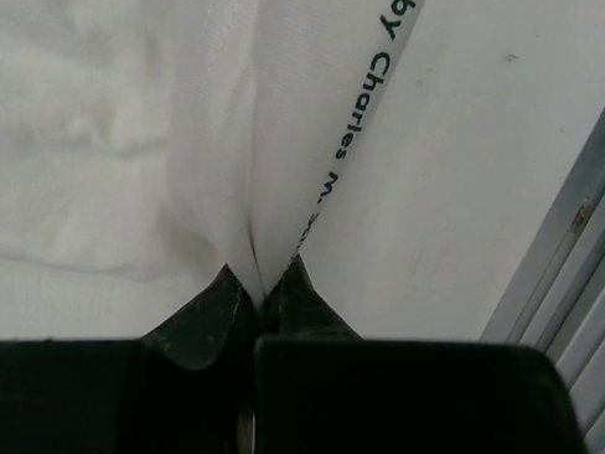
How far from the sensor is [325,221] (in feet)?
0.647

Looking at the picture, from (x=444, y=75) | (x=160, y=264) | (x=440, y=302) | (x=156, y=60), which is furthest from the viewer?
(x=440, y=302)

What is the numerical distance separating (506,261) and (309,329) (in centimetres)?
16.1

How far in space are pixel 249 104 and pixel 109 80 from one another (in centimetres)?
6.0

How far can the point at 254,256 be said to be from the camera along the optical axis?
12.9 cm

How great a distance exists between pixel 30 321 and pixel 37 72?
0.105 metres

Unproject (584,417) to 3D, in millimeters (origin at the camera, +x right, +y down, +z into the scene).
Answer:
(160, 108, 283)

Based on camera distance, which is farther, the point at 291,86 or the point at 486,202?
the point at 486,202

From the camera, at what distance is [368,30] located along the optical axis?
119 mm

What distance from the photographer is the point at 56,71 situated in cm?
15.3

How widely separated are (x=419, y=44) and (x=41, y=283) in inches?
6.74

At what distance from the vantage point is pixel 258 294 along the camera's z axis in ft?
0.349

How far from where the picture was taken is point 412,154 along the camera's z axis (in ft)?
0.619

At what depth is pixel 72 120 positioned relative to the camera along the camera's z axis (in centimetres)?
16.2

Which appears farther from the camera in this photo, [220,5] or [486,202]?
[486,202]

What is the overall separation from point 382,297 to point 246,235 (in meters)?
0.108

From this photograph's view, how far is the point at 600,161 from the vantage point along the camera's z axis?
0.691 feet

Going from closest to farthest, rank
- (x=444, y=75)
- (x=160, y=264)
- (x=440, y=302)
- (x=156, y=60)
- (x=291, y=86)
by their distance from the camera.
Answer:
(x=291, y=86) < (x=156, y=60) < (x=444, y=75) < (x=160, y=264) < (x=440, y=302)

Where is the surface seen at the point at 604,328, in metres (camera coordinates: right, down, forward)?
(0.155, 0.052, 0.254)

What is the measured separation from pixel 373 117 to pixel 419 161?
0.089ft

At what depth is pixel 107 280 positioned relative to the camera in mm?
196

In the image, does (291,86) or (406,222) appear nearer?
(291,86)

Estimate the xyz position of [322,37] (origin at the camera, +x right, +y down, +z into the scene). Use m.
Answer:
(0.005, -0.048, 0.120)
